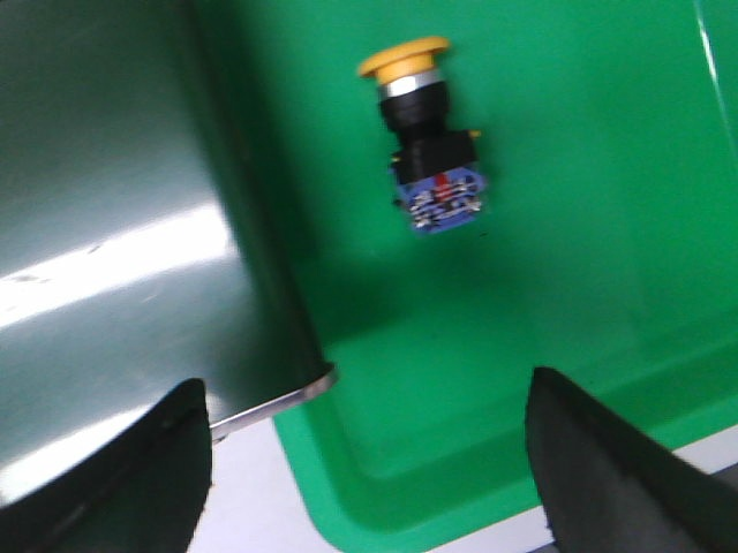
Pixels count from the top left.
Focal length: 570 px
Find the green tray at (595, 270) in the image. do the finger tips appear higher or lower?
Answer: lower
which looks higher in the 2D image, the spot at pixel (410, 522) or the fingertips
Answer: the fingertips
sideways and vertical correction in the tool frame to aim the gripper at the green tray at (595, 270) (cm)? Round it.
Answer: right 11 centimetres, down 3 centimetres
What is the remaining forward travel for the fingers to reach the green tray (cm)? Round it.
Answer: about 16 centimetres
